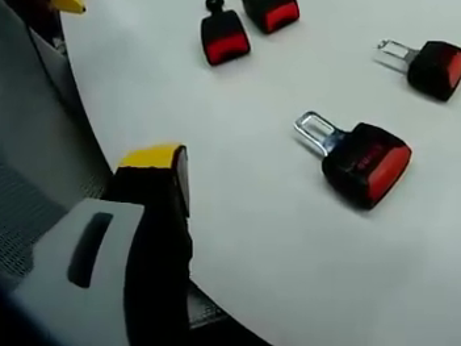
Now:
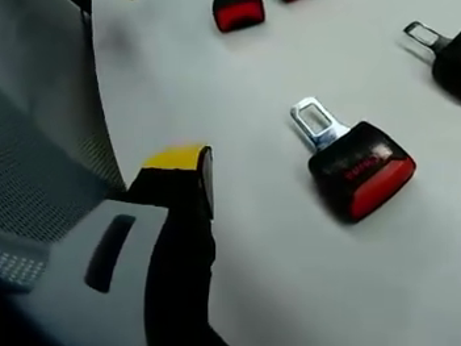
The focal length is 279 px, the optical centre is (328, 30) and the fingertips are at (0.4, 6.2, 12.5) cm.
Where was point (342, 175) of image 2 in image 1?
[355, 169]
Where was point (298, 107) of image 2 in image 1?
[300, 120]
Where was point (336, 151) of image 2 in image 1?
[346, 151]
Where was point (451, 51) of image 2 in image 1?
[420, 60]
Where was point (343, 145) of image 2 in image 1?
[349, 145]
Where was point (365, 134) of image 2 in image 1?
[367, 133]
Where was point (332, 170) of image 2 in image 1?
[346, 166]
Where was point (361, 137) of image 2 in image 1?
[364, 136]
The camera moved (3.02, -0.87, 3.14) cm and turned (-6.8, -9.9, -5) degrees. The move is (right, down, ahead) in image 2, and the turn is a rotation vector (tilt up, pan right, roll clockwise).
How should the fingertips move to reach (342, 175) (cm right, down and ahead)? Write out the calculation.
In image 1: (355, 169)
Lens distortion: significant, but it mostly cancels in the depth
With the camera's turn undone = (355, 169) rotated by (6.8, 9.9, 5) degrees = (392, 137)
Disparity in x = 392 - 342 = 50 px
Pixels from centre = 392 - 328 = 64 px
Depth = (focal length · move right - pixels from centre · move ahead) / disparity = (279 · 3.02 - 64 · 3.14) / 50 = (842.58 - 200.96) / 50 = 641.62 / 50 = 12.8 cm
Right of the camera ≈ 0.7 cm
Down from the camera ≈ 7.4 cm
From the fingertips = (right, down, depth) - fingertips = (0.7, 7.4, 12.8) - (0.4, 6.2, 12.5) = (0.3, 1.2, 0.3) cm
Would the fingertips close on that exact spot? maybe
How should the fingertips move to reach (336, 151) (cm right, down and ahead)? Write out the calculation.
In image 1: (346, 151)
Lens distortion: small
With the camera's turn undone = (346, 151) rotated by (6.8, 9.9, 5) degrees = (384, 119)
Disparity in x = 384 - 336 = 48 px
Pixels from centre = 384 - 328 = 56 px
Depth = (focal length · move right - pixels from centre · move ahead) / disparity = (279 · 3.02 - 56 · 3.14) / 48 = (842.58 - 175.84) / 48 = 666.74 / 48 = 13.9 cm
Right of the camera ≈ 0.4 cm
Down from the camera ≈ 6.5 cm
From the fingertips = (right, down, depth) - fingertips = (0.4, 6.5, 13.9) - (0.4, 6.2, 12.5) = (0.0, 0.3, 1.4) cm
Would the fingertips close on that exact spot? maybe
